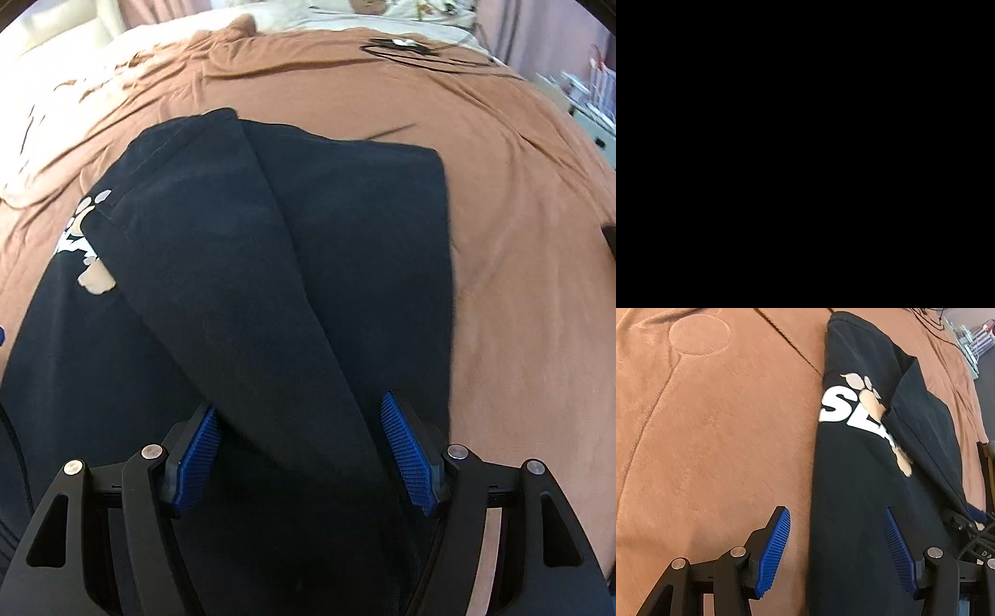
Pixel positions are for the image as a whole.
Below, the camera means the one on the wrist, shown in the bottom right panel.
Which is closest to the camera between the brown blanket seen at (694, 423) and the black shirt seen at (867, 492)?
Answer:
The brown blanket.
Given point (709, 396) and point (665, 438), return the one closer to the camera.
Answer:
Point (665, 438).
Estimate how far from the lens point (824, 574) is. Report lengths in inches.
Answer:
5.1 inches.
I'm wondering how far the brown blanket seen at (694, 423) is from the black shirt seen at (867, 492). Report lengths in inches.
Answer:
5.2 inches.
Please give distance of point (709, 396) from point (777, 541). Report lengths in inches.
Answer:
4.2 inches.
